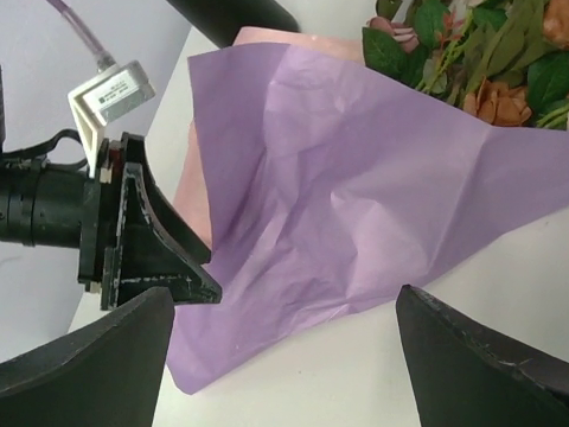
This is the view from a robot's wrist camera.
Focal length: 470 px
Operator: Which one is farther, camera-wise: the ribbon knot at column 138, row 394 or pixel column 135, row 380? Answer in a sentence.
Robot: This photo doesn't show any ribbon knot.
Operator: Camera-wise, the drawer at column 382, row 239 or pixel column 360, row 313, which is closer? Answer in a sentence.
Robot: I can't tell, because I don't see any drawer.
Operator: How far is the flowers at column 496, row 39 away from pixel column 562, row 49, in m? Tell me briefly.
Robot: Around 0.044 metres, point to point.
